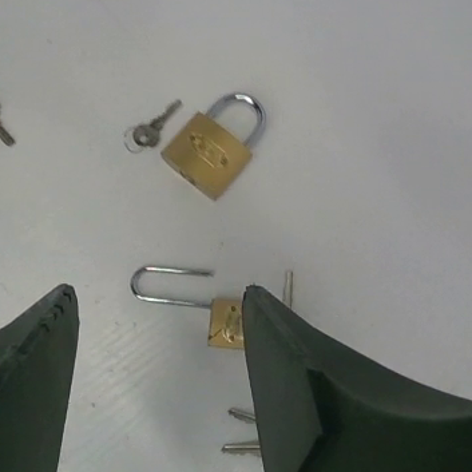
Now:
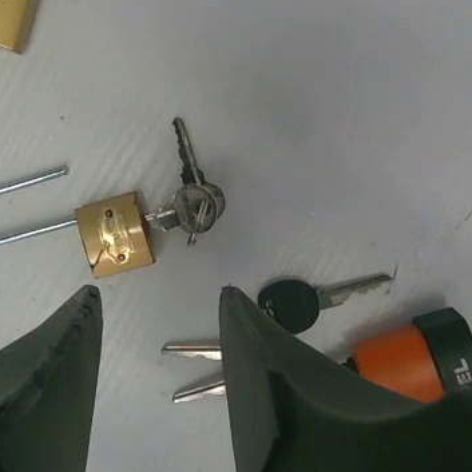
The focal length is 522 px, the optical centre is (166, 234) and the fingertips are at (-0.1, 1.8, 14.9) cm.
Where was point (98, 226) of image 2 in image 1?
[223, 314]
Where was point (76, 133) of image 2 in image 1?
[227, 255]
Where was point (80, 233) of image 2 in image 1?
[211, 314]
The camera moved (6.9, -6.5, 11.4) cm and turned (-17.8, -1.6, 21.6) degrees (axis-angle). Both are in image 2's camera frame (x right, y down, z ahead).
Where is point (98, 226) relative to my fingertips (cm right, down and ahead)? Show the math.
Same point in image 1: (223, 314)
Lens distortion: small
Corrected for the turn = (223, 314) rotated by (17.8, 1.6, -21.6) degrees = (233, 124)
Disparity in x = 233 - 98 = 135 px
Pixels from centre = 233 - 166 = 67 px
Depth = (focal length × move right - pixels from centre × move ahead) / disparity = (522 × 6.9 - 67 × 11.4) / 135 = (3601.8 - 763.8) / 135 = 2838 / 135 = 21.0 cm
Right of the camera = (x - centre x) × depth / focal length = (98 - 166) × 21.0 / 522 = -2.7 cm
Down from the camera = (y - centre y) × depth / focal length = (226 - 234) × 21.0 / 522 = -0.3 cm
From the fingertips = (right, down, depth) - fingertips = (-2.7, -0.3, 21.0) - (-0.1, 1.8, 14.9) = (-2.6, -2.1, 6.1) cm
Between the fingers? no
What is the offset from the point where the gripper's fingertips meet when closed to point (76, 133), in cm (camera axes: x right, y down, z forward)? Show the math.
Same point in image 1: (227, 255)
Lens distortion: small
Corrected for the turn = (227, 255) rotated by (17.8, 1.6, -21.6) degrees = (217, 64)
Disparity in x = 217 - 76 = 141 px
Pixels from centre = 217 - 166 = 51 px
Depth = (focal length × move right - pixels from centre × move ahead) / disparity = (522 × 6.9 - 51 × 11.4) / 141 = (3601.8 - 581.4) / 141 = 3020.4 / 141 = 21.4 cm
Right of the camera = (x - centre x) × depth / focal length = (76 - 166) × 21.4 / 522 = -3.7 cm
Down from the camera = (y - centre y) × depth / focal length = (133 - 234) × 21.4 / 522 = -4.1 cm
From the fingertips = (right, down, depth) - fingertips = (-3.7, -4.1, 21.4) - (-0.1, 1.8, 14.9) = (-3.6, -5.9, 6.5) cm
Between the fingers? no
